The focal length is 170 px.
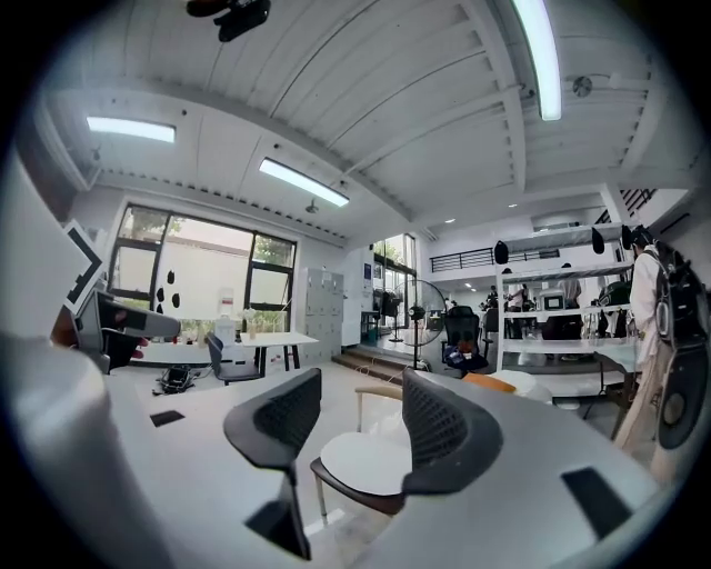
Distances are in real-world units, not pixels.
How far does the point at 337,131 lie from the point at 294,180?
846 millimetres

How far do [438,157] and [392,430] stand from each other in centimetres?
345.8

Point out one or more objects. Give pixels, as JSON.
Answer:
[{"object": "cushion", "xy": [361, 461]}]

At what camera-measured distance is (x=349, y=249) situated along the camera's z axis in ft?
16.295

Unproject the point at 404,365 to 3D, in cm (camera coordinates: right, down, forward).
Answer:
(80.4, 153.8, 288.0)

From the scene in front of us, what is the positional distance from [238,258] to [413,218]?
409.8 cm

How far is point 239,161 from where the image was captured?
193.2 centimetres

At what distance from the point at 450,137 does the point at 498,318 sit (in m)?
3.356

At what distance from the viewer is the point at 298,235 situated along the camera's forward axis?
407.2 cm

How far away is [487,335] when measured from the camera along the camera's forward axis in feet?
10.242

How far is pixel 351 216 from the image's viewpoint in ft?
12.293

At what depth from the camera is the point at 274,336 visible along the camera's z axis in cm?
198.0

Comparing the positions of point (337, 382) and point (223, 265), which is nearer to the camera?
point (337, 382)

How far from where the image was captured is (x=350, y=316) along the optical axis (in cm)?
436.5

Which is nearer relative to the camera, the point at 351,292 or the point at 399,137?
the point at 399,137

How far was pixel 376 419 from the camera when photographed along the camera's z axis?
5.177ft

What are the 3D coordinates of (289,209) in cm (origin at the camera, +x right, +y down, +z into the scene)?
(-158.2, -159.0, 339.9)

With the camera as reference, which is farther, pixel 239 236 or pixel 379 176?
pixel 239 236
